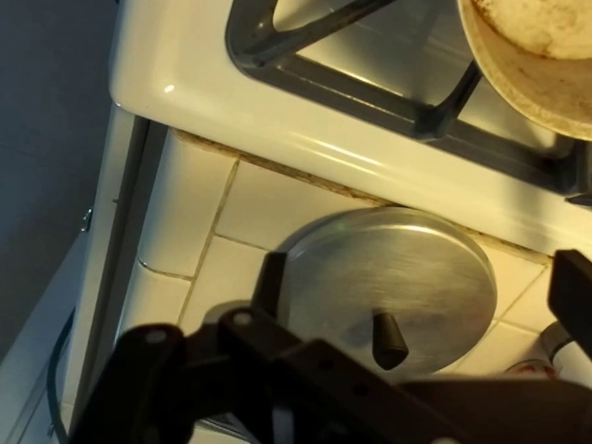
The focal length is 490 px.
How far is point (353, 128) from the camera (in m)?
0.278
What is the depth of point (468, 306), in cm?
32.2
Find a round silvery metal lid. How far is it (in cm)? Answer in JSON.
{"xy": [385, 259], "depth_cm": 29.6}
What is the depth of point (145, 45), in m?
0.245
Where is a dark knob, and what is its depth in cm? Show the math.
Pixel: (388, 341)
Endpoints: (374, 315), (396, 365)
Apparent size = √((396 - 374)² + (365 - 315)²) = 55 px
Physical size ≈ 3.5 cm
Distance from the camera = focal length · physical size / apparent size = 490 · 3.5 / 55 = 31.2 cm
